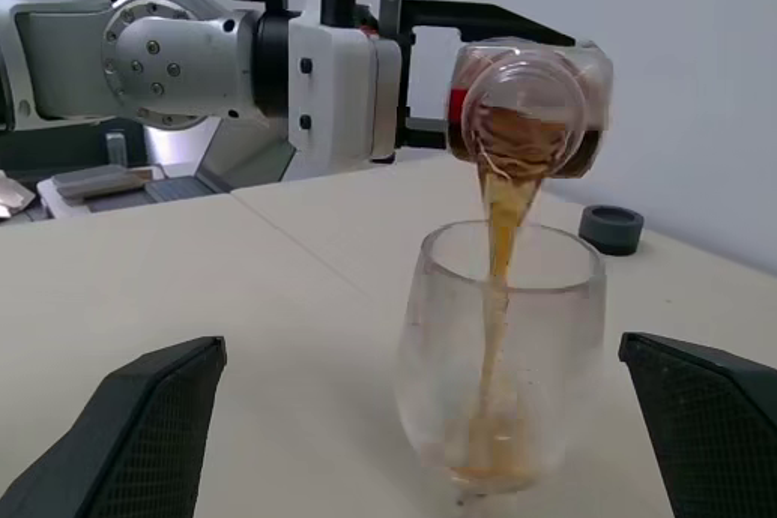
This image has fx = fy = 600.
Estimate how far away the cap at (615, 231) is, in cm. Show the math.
True span ≈ 6.4 cm
Opposite edges: (580, 222), (638, 237)
Span in the image = √((638 − 580)² + (237 − 222)²) = 60 px
Distance = focal length × true span ÷ span in the image = 600 × 6.4 ÷ 60 = 64.0 cm
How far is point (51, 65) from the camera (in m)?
0.26
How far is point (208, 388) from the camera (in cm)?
9.5
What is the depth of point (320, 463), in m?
0.35
